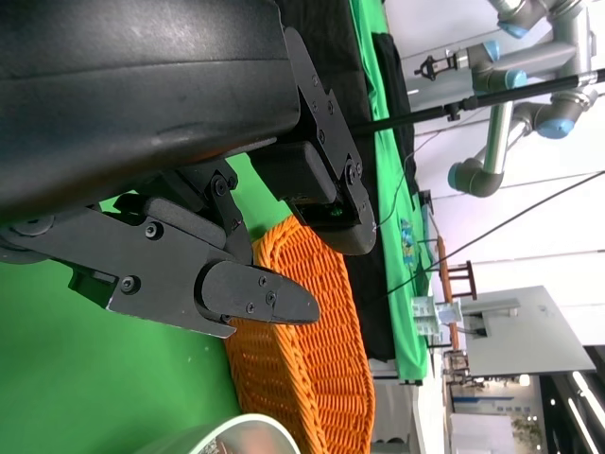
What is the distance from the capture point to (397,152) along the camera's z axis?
1007 mm

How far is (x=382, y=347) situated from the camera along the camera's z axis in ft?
3.145

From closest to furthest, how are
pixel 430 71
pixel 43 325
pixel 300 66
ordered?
pixel 300 66 < pixel 43 325 < pixel 430 71

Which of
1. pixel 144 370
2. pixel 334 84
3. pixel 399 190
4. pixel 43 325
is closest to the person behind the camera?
pixel 43 325

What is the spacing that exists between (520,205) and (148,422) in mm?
1861

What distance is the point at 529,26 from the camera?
49.59 inches

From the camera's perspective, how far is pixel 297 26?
0.772m

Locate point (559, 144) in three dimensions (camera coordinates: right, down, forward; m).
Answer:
(1.079, -0.360, 1.576)

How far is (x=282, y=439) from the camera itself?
0.230 meters

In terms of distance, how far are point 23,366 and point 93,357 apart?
3.9 centimetres

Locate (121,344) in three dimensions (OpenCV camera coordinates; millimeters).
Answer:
(-123, 77, 241)

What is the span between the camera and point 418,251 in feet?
4.044

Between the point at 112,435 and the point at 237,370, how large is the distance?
12.6cm

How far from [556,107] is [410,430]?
4.020ft

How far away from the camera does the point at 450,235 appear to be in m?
1.877

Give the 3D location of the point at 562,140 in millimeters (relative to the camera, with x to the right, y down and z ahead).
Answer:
(1089, -374, 1565)

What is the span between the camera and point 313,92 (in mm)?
116

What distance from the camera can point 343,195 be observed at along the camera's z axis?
0.144 m

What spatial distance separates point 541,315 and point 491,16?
116.8 centimetres

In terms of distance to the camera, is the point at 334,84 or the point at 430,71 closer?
the point at 334,84

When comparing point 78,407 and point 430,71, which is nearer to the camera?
point 78,407

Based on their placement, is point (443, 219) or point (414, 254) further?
point (443, 219)

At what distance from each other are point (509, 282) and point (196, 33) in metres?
2.138
